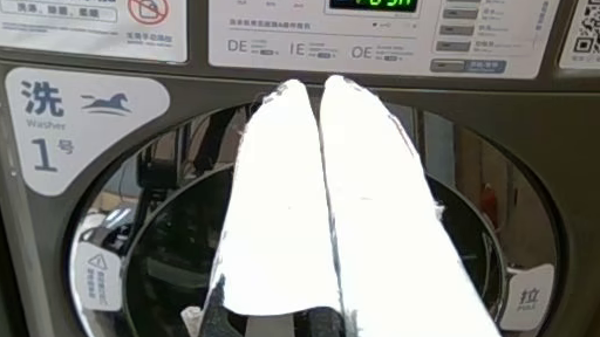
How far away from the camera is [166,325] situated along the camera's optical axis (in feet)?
2.85

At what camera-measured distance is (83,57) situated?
64.0 cm

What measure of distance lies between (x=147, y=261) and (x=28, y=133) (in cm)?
19.3

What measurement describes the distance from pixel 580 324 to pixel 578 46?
411 mm

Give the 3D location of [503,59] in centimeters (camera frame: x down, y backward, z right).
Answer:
(-9.3, -64.5, 17.0)

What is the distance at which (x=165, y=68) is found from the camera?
64.3 centimetres

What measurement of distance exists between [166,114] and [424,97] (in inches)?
8.97

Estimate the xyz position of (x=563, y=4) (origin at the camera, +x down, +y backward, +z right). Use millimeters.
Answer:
(-132, -614, 210)

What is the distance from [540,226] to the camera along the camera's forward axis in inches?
31.19

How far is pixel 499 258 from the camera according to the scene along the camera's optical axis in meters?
0.82

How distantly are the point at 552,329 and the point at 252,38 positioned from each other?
524mm

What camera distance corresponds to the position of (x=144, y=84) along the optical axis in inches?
25.77

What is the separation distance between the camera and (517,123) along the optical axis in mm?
695

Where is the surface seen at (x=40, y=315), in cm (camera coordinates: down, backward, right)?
(17.2, -88.2, -30.4)

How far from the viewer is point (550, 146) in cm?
71.8

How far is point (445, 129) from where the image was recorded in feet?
2.29

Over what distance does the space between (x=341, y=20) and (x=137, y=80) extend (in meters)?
0.18

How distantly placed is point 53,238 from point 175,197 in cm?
14.7
